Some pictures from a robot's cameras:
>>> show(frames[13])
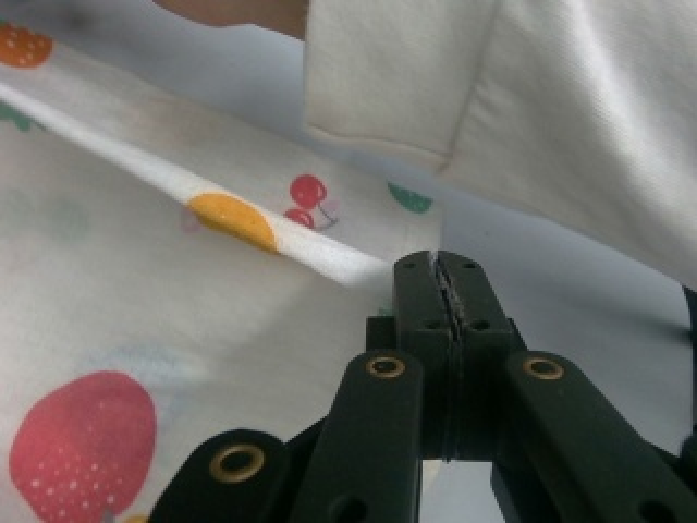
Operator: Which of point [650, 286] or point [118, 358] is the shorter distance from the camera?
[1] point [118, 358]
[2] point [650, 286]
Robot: [1] point [118, 358]
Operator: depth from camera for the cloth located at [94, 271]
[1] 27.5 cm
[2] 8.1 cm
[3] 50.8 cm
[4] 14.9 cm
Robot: [4] 14.9 cm
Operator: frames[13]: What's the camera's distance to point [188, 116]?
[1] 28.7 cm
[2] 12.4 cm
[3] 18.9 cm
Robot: [3] 18.9 cm
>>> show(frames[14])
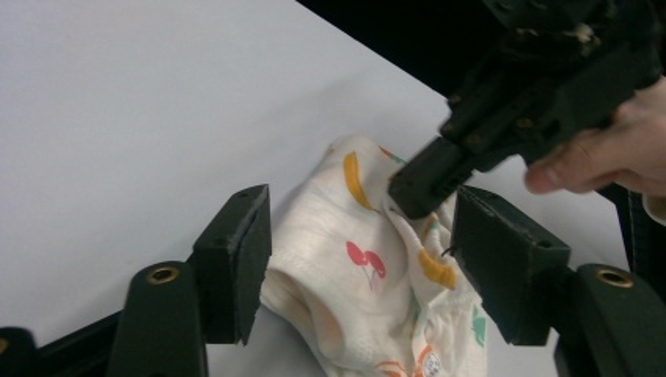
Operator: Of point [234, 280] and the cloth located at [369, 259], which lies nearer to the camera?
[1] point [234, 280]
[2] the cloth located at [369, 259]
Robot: [1] point [234, 280]
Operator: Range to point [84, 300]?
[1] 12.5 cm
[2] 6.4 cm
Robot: [1] 12.5 cm
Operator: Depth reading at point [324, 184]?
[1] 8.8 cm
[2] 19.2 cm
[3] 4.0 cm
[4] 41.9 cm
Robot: [2] 19.2 cm
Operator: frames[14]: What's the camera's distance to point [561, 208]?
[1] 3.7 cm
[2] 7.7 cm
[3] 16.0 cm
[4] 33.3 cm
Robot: [4] 33.3 cm
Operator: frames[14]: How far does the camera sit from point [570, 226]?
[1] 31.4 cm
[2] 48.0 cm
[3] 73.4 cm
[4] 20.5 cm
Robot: [1] 31.4 cm
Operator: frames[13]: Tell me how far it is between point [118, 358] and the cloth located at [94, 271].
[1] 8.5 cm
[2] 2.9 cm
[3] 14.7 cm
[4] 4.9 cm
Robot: [2] 2.9 cm
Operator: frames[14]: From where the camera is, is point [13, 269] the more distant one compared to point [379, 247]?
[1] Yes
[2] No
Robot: [2] No
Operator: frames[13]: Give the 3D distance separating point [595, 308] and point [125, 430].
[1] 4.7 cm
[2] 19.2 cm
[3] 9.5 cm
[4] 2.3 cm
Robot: [2] 19.2 cm
